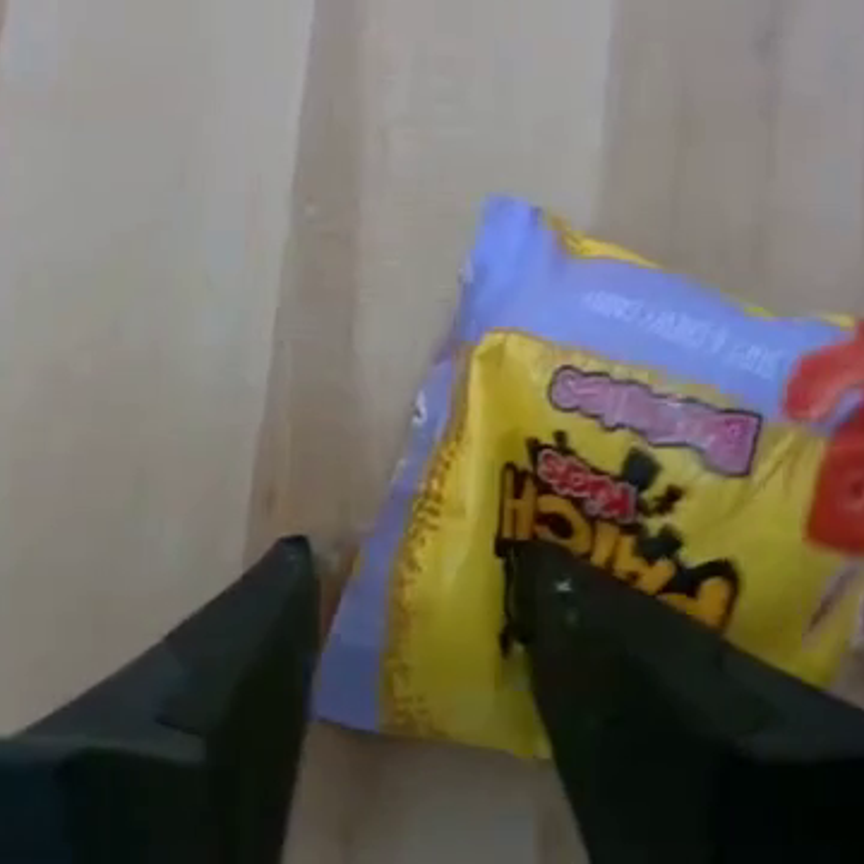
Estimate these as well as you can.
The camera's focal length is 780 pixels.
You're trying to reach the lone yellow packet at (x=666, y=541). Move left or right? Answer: Right, as far as I can tell.
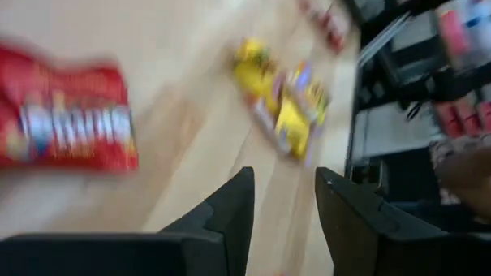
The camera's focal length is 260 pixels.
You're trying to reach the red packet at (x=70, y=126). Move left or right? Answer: Left, as far as I can tell.
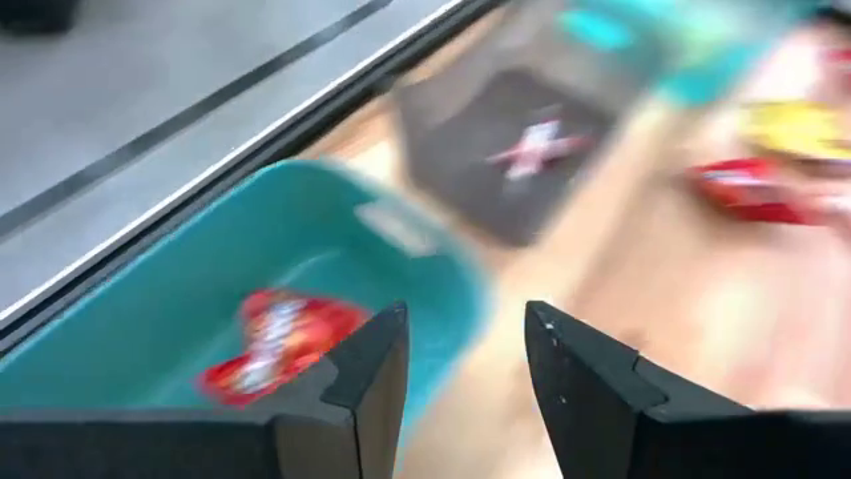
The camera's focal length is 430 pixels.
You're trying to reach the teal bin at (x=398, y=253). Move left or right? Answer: Left, as far as I can tell.
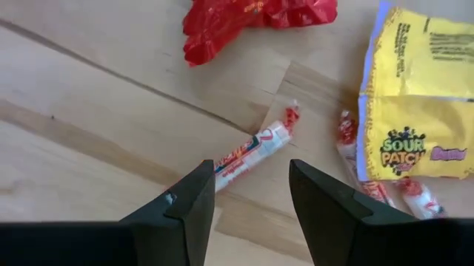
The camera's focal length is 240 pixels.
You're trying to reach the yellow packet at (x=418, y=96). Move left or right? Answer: Right, as far as I can tell.
